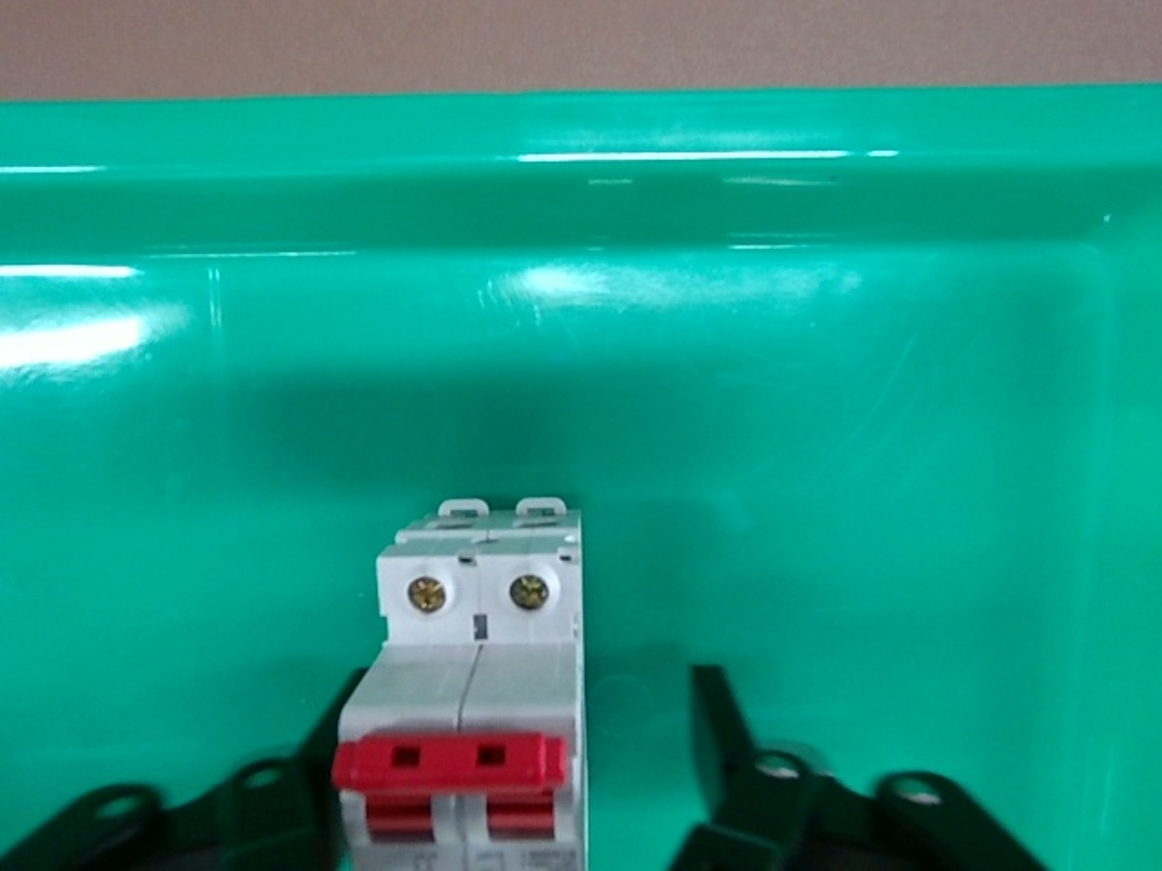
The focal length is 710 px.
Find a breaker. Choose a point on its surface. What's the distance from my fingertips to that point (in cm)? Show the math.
Where the fingertips would meet: pixel (539, 694), depth ≈ 16.4 cm
Breaker: pixel (476, 654), depth ≈ 12.3 cm
Ahead = object depth − fingertip depth = 12.3 − 16.4 = -4.1 cm
Right of the fingertips ≈ -0.8 cm
Down from the fingertips ≈ -2.2 cm
Distance = √(ahead² + right² + down²) = √((-4.1)² + (-0.8)² + (-2.2)²) = 4.7 cm
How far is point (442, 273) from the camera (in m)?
0.156
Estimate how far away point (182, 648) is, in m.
0.169
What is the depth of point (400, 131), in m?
0.123
